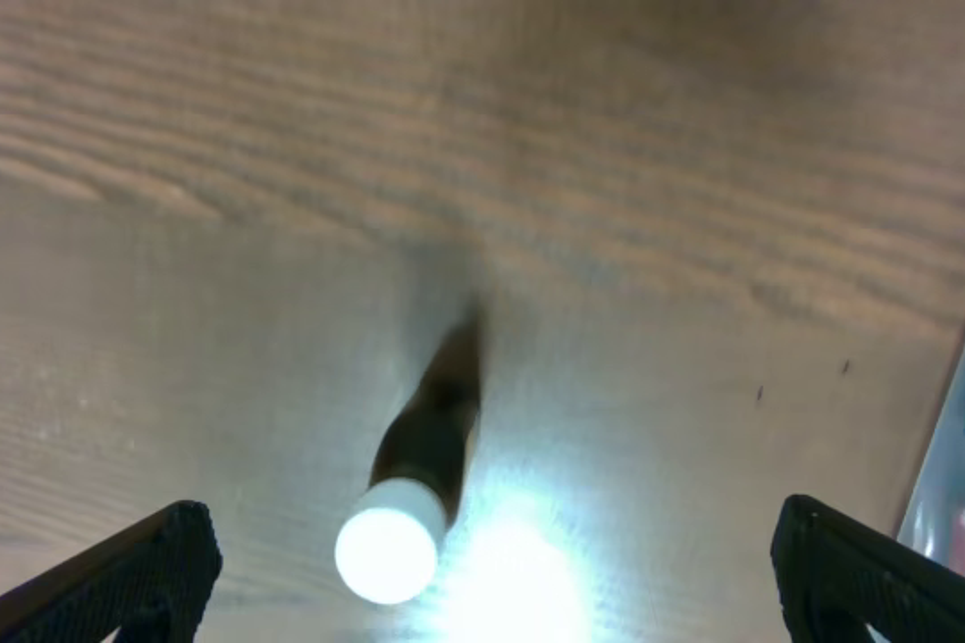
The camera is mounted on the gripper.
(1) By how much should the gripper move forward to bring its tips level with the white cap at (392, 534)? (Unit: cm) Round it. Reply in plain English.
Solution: That'd be 5 cm.
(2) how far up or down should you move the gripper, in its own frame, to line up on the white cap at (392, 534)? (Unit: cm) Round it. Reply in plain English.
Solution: It's 5 cm down in the gripper's frame.
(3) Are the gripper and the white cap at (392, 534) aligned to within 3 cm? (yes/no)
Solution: no
